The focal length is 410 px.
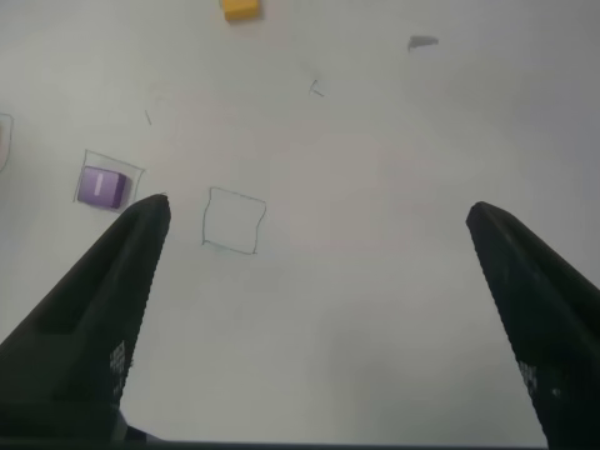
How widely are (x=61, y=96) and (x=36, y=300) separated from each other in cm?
17.3

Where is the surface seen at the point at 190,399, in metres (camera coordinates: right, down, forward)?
(-0.092, 0.146, 0.335)

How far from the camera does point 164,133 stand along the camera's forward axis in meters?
0.345

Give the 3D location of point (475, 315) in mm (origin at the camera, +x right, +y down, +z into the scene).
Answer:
(154, 80, 360)

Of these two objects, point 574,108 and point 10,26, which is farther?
point 574,108

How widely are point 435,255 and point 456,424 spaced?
147mm

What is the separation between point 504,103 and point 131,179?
33.7 centimetres

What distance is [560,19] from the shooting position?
38.1 cm

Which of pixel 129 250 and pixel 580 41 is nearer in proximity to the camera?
pixel 129 250

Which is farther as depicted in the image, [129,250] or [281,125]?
[281,125]

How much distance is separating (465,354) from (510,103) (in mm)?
229

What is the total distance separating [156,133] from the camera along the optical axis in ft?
1.129

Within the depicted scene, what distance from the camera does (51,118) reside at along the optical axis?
1.105 feet

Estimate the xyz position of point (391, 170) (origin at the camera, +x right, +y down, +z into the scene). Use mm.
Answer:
(81, -48, 360)

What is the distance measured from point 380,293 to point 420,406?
104 mm

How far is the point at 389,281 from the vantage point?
355 mm

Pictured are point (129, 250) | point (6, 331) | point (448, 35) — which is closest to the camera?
point (129, 250)

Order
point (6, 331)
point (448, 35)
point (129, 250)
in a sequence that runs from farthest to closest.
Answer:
point (448, 35) → point (6, 331) → point (129, 250)

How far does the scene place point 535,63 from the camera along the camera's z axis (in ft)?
1.237

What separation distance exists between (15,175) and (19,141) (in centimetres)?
2.9

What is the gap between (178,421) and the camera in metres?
0.333

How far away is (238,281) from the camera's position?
344 mm

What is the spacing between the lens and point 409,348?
35.3 cm
